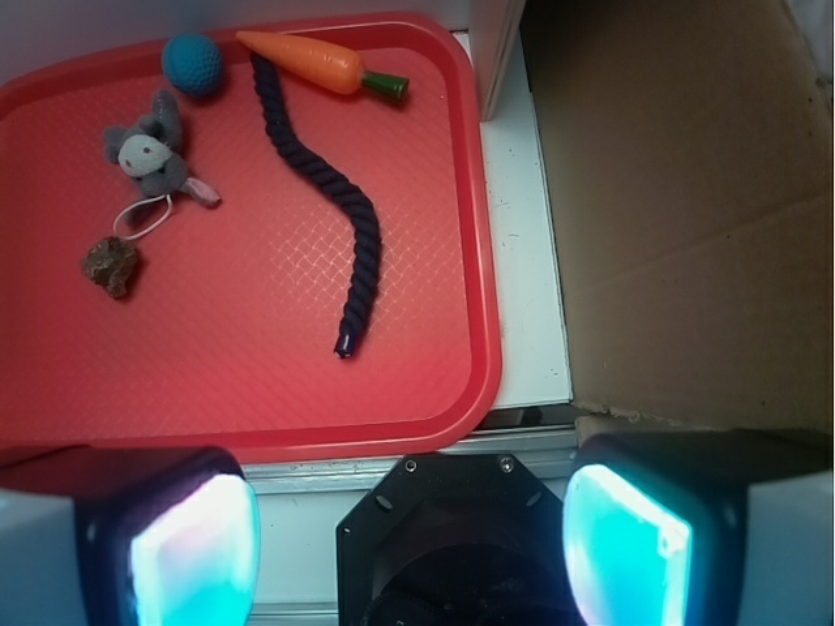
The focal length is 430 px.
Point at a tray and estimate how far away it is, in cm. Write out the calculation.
Position in the image: (213, 355)
Endpoints: (229, 32), (254, 462)
Apparent size = sqrt((254 - 229)^2 + (462 - 32)^2) = 431 px
Physical size ≈ 30.7 cm
Distance = focal length * physical size / apparent size = 430 * 30.7 / 431 = 30.6 cm
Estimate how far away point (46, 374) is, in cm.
29.8
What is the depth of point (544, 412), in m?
0.298
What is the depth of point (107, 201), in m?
0.308
